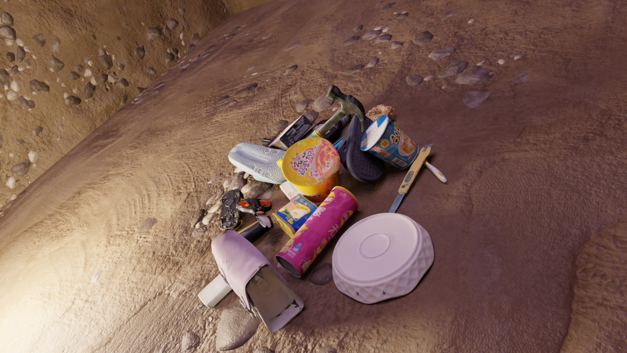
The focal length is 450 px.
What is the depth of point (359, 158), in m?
1.084
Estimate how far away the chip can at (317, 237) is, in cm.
97.0
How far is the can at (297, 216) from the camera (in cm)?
105.2
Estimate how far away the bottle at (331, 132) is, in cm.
132.6
